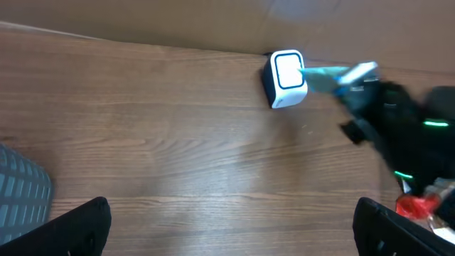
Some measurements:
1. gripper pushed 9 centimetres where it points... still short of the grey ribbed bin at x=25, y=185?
Yes.
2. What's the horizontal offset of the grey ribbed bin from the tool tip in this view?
Left: 30.3 centimetres.
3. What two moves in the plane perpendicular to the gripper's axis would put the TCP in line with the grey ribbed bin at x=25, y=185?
Left: 30.3 centimetres; down: 15.4 centimetres.
